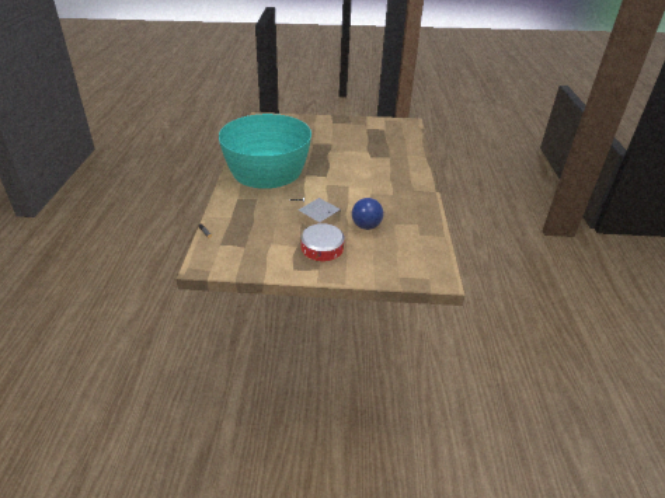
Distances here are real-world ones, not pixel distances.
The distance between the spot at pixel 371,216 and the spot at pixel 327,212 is 10 centimeters.
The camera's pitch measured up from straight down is 50°.
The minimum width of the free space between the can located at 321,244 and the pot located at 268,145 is 19 centimeters.
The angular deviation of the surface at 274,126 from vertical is 11°.
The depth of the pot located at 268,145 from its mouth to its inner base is 10 centimeters.
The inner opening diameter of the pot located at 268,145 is 22 centimeters.
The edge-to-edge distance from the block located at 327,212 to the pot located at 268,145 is 11 centimeters.
